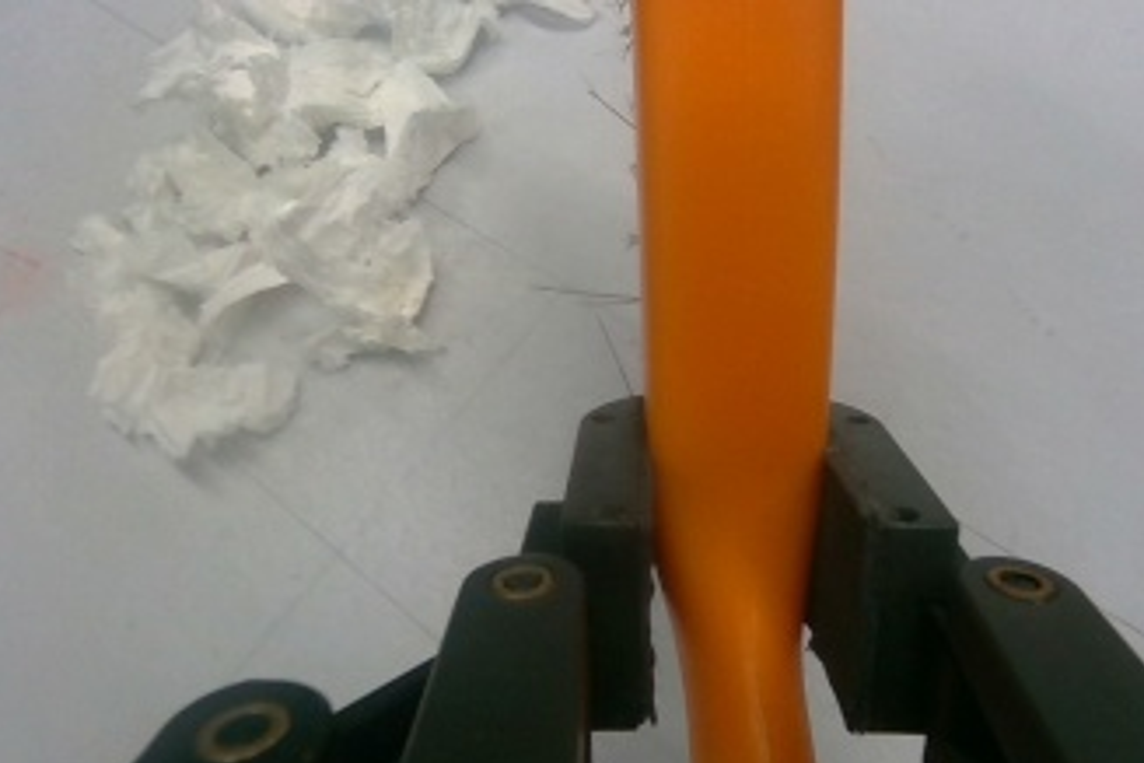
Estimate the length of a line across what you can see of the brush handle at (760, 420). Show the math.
Physical span ≈ 2.1 cm
Opposite edges: (648, 420), (827, 420)
Span in pixels = 827 - 648 = 179 px
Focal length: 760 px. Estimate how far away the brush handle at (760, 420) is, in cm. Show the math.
Distance from the camera = focal length · physical span / span in pixels = 760 · 2.1 / 179 = 8.9 cm
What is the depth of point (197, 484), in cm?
20.2
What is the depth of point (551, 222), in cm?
22.1
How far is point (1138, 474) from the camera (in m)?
0.174
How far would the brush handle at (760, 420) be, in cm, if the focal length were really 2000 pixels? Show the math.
Distance from the camera = focal length · physical span / span in pixels = 2000 · 2.1 / 179 = 23.5 cm
